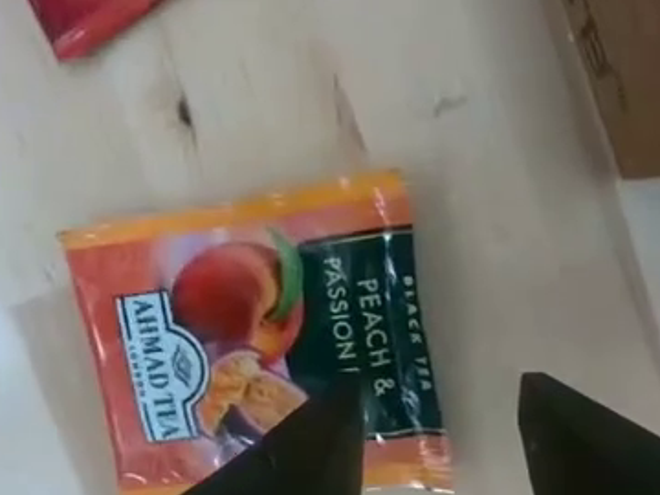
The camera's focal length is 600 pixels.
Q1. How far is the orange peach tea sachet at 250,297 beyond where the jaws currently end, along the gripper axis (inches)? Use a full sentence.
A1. In the pointing direction, the distance still to close between the jaws and the orange peach tea sachet at 250,297 is 0.8 in.

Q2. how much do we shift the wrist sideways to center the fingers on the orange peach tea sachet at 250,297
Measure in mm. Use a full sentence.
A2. Relative to the jaws, the side-to-side position of the orange peach tea sachet at 250,297 is 39 mm left.

